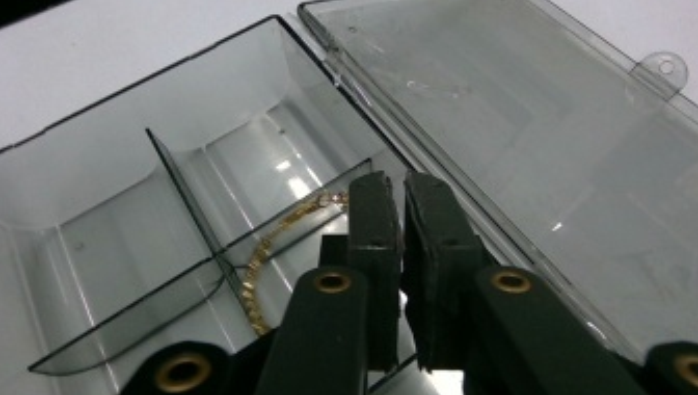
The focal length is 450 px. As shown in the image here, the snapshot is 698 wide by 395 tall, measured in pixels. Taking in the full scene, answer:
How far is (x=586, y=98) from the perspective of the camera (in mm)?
184

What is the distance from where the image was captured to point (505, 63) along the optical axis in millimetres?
193

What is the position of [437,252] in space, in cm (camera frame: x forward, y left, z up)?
(7.5, -1.5, -0.9)

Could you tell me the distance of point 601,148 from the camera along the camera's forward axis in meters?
0.171

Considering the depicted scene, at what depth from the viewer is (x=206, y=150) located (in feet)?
0.617

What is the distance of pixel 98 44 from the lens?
225 mm

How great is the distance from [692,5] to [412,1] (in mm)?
137

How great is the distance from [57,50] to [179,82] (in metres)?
0.115

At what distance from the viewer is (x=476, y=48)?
195mm

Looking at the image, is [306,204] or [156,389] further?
[306,204]

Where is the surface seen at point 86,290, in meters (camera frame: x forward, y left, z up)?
(0.166, 0.095, -0.033)

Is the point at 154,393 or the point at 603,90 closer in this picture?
the point at 154,393

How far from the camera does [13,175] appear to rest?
14.9 cm

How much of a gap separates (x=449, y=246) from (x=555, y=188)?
0.300 feet

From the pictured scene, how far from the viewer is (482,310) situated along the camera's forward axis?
6.6 centimetres

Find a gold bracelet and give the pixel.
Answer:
[260,250]

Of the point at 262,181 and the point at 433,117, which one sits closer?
the point at 433,117

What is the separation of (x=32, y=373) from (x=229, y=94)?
11.0 cm
